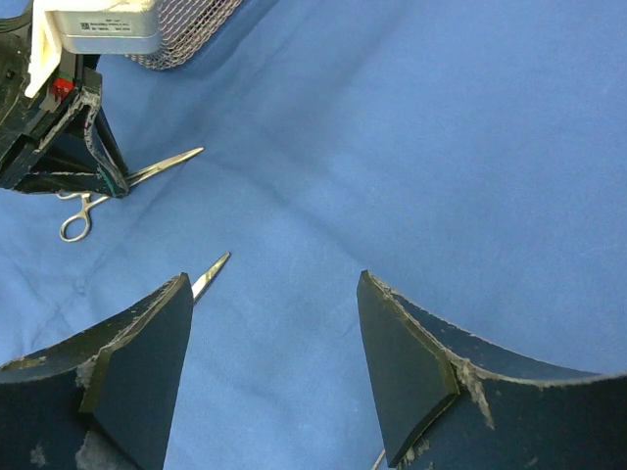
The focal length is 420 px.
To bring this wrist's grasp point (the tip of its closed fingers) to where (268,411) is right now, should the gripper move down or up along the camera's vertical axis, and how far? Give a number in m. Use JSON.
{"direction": "down", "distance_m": 0.084}

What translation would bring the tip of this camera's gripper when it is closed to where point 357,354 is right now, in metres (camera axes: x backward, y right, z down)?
(-0.093, 0.038, 0.051)

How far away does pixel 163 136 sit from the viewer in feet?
1.04

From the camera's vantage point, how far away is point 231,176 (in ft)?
0.97

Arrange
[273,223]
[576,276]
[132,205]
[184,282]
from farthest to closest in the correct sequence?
1. [132,205]
2. [273,223]
3. [576,276]
4. [184,282]

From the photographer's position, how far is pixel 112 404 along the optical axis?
74 millimetres

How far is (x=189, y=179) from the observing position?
0.30 metres

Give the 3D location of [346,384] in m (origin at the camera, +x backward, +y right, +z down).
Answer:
(-0.238, 0.018, 0.083)

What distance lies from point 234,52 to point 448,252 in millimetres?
226

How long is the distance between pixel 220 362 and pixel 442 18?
0.923ft

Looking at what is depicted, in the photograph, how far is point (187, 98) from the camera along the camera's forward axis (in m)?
0.33

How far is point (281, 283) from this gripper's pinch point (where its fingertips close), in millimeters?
116

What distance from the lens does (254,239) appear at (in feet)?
0.91

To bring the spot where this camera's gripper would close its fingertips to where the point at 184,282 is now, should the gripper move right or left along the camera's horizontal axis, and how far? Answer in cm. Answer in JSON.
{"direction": "left", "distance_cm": 2.7}

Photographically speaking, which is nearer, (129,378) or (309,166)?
(129,378)

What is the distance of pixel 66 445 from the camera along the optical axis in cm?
5.9

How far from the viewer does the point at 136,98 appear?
33.7 centimetres

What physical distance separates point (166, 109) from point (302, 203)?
5.64 inches

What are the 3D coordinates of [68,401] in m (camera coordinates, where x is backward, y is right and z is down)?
(-0.059, -0.036, 0.024)

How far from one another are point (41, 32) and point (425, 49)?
23.8 cm

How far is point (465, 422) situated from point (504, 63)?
0.28m

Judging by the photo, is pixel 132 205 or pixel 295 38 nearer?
pixel 132 205

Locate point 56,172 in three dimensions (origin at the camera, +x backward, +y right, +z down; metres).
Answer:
(-0.257, -0.165, -0.040)

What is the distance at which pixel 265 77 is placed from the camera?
32.0 cm

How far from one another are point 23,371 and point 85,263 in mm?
259

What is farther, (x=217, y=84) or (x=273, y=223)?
(x=217, y=84)

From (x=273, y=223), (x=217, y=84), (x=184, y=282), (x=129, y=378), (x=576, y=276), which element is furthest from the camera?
(x=217, y=84)
